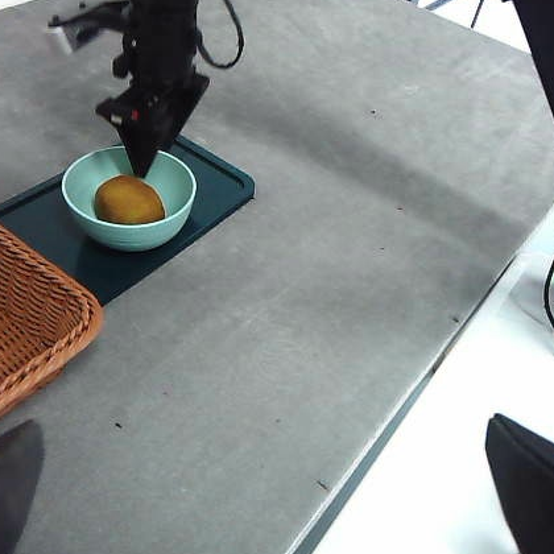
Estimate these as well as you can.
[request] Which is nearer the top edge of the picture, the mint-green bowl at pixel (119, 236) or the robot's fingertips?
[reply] the mint-green bowl at pixel (119, 236)
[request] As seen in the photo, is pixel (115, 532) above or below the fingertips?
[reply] below
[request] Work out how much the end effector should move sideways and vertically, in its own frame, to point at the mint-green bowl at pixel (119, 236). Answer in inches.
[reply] 5.3 inches left, 2.9 inches down
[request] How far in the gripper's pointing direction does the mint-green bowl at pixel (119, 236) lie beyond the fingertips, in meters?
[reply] around 0.415 meters
